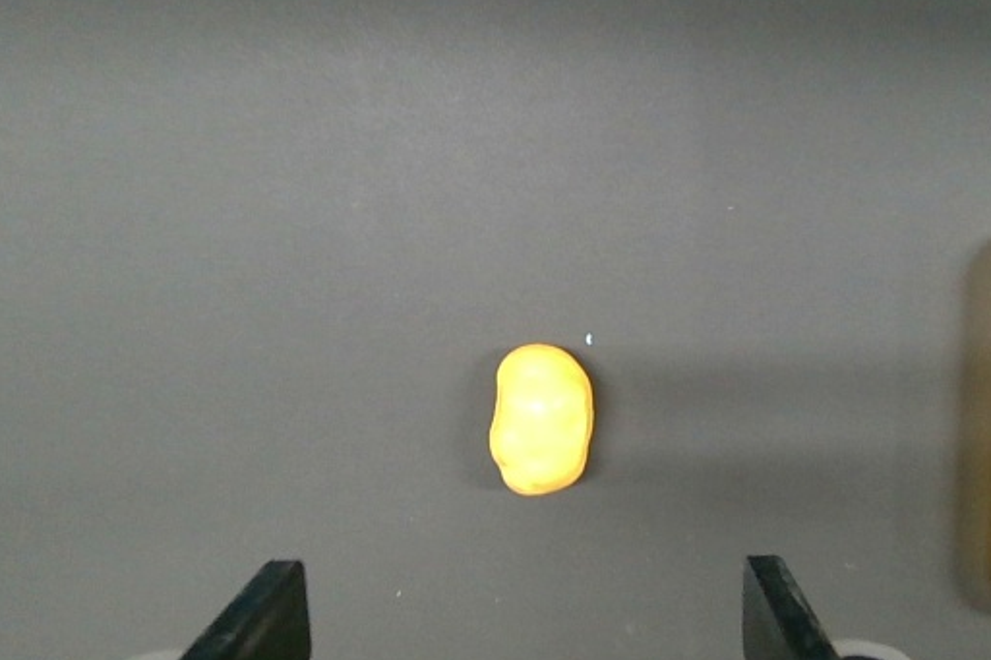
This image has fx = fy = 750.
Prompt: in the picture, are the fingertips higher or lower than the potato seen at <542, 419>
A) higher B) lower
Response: B)

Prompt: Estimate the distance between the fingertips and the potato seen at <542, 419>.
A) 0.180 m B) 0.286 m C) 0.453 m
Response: B)

